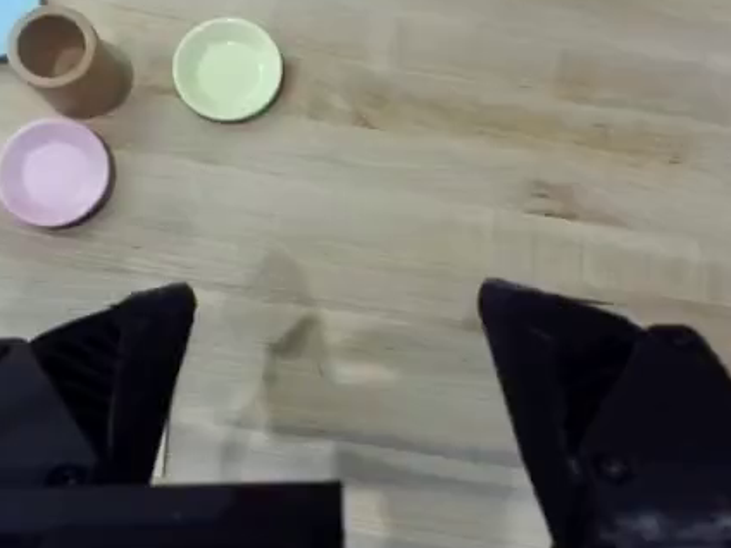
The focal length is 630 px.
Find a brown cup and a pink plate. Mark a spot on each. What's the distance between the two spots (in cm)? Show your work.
Brown cup: pixel (92, 87), depth ~ 42.8 cm
Pink plate: pixel (54, 157), depth ~ 45.2 cm
Offset across the image ~ 5.7 cm
Depth offset = 45.2 - 42.8 = 2.4 cm
Straight-line distance = sqrt(offset across the image**2 + depth offset**2) = sqrt(5.7**2 + 2.4**2) = 6.2 cm
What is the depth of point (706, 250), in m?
0.460
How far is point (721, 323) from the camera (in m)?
0.452
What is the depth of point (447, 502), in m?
0.428
